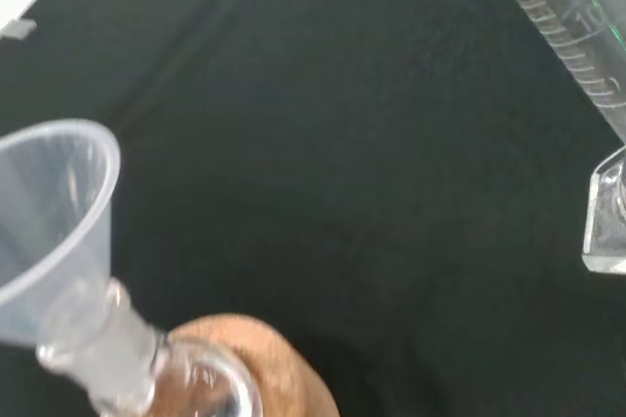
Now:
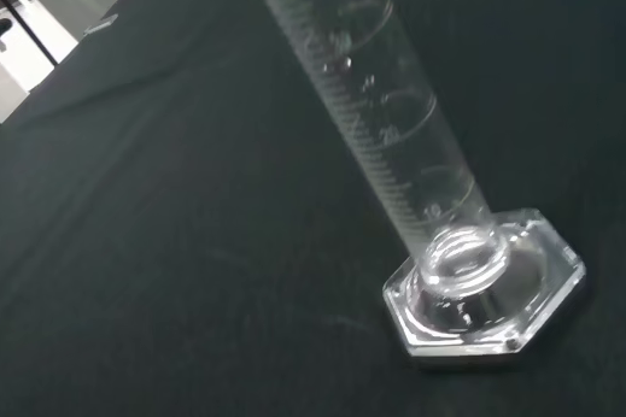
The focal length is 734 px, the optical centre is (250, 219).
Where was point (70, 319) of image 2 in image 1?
[289, 43]
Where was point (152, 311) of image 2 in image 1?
[374, 44]
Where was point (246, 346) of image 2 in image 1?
[473, 84]
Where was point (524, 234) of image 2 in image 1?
out of view
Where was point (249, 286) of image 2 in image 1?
[478, 32]
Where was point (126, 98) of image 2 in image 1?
out of view
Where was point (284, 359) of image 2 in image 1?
[511, 99]
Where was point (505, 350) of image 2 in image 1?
out of view
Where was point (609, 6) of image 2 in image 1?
out of view
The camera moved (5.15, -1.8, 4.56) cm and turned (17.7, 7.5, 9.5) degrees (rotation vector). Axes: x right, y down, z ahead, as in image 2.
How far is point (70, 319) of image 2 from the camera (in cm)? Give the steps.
Same point in image 1: (289, 43)
Lens distortion: small
With the camera's turn undone = (289, 43) rotated by (-17.7, -7.5, -9.5) degrees = (182, 276)
Shift in x = 182 - 70 = 112 px
Pixels from centre = 182 - 250 = -68 px
Depth = (focal length · move right - pixels from centre · move ahead) / shift = (734 · 5.15 - (-68) · 4.56) / 112 = (3780.1 - (-310.08)) / 112 = 4090.18 / 112 = 36.5 cm
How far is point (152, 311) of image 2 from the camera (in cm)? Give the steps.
Same point in image 1: (374, 44)
Lens distortion: small
With the camera's turn undone = (374, 44) rotated by (-17.7, -7.5, -9.5) degrees = (264, 265)
Shift in x = 264 - 152 = 112 px
Pixels from centre = 264 - 250 = 14 px
Depth = (focal length · move right - pixels from centre · move ahead) / shift = (734 · 5.15 - 14 · 4.56) / 112 = (3780.1 - 63.84) / 112 = 3716.26 / 112 = 33.2 cm
